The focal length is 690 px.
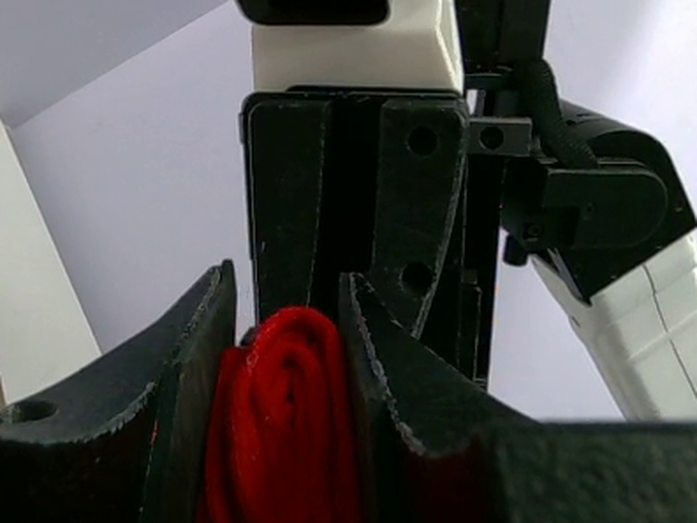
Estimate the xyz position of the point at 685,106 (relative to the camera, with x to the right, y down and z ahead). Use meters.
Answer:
(0.384, -0.177, 0.788)

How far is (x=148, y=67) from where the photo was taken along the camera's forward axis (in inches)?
34.62

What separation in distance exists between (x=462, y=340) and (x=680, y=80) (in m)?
0.731

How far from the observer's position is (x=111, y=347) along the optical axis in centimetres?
82.6

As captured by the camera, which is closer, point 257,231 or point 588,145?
point 257,231

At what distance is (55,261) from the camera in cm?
79.2

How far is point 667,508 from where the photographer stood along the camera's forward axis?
0.033m

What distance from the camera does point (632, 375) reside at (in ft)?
1.052

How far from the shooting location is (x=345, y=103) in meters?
0.176

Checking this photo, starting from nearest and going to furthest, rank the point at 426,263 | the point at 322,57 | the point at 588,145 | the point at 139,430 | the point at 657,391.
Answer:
the point at 139,430 → the point at 426,263 → the point at 322,57 → the point at 588,145 → the point at 657,391

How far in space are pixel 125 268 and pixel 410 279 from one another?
73.2cm

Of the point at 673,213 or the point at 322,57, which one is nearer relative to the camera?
the point at 322,57

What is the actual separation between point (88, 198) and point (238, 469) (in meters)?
0.832

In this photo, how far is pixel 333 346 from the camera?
0.117 meters

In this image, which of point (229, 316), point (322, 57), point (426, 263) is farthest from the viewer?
point (322, 57)

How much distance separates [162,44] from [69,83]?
131 millimetres

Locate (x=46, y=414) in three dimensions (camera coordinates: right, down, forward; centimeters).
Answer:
(-3.2, 1.6, 7.2)

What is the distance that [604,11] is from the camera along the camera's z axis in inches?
31.95

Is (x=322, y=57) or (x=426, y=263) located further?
(x=322, y=57)

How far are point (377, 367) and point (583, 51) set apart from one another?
0.809 m

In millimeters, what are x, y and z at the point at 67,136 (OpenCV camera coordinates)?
(-371, -165, 881)

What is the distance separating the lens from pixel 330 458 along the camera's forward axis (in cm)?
10.4

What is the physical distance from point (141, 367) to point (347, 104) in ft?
0.343
